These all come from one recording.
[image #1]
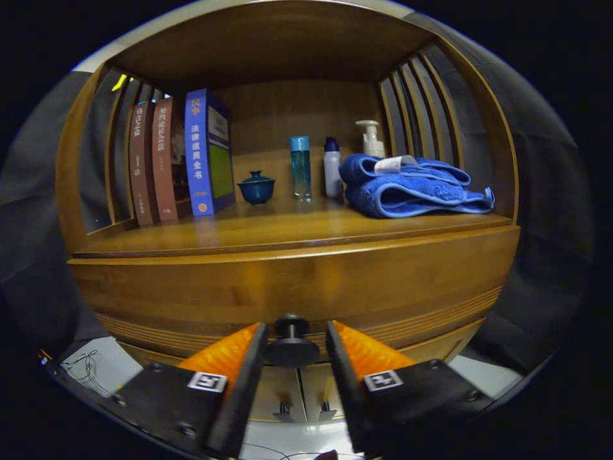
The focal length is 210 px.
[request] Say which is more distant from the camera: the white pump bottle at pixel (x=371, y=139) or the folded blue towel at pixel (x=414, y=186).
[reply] The white pump bottle.
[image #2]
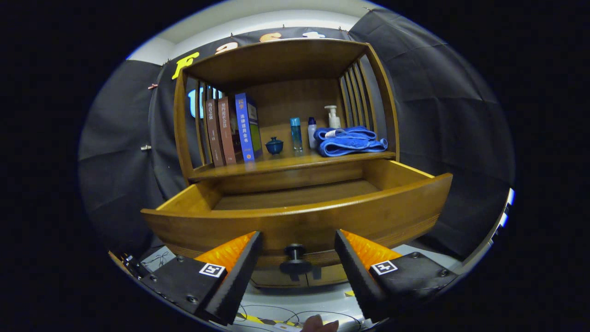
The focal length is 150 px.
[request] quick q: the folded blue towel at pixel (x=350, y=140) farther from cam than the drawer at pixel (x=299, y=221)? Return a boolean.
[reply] True
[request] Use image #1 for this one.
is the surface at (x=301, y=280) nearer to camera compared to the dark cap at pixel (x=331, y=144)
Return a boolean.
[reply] True
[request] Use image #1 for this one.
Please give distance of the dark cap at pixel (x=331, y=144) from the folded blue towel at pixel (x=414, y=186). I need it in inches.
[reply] About 9.5 inches.
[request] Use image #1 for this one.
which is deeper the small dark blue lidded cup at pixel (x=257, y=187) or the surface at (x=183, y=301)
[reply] The small dark blue lidded cup at pixel (x=257, y=187).
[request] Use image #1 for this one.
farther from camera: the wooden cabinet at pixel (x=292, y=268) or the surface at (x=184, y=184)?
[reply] The surface at (x=184, y=184).
